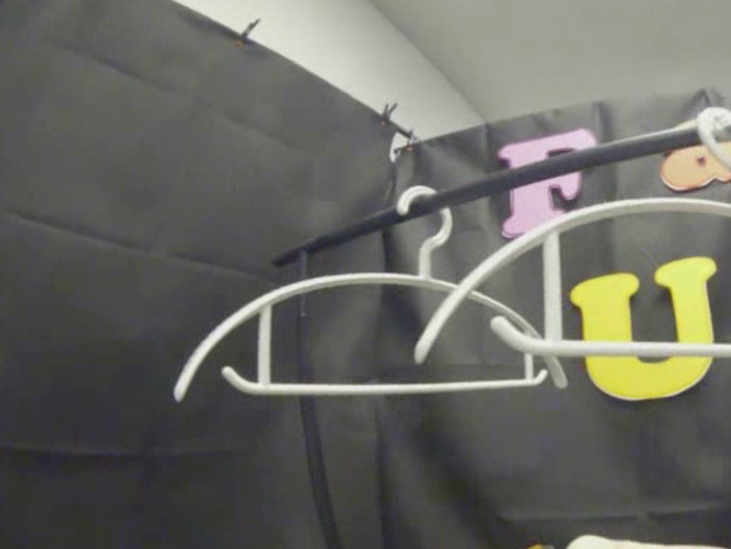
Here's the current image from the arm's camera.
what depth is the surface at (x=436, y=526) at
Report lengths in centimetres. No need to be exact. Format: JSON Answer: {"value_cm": 96}
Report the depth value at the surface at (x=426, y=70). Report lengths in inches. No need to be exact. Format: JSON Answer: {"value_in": 89}
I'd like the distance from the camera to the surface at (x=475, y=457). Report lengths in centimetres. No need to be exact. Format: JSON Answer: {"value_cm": 96}
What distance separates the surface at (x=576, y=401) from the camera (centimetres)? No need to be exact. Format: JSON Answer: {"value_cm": 84}
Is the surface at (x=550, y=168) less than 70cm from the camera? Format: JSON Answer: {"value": true}
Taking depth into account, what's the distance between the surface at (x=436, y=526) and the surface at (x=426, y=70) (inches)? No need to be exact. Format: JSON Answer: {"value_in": 91}
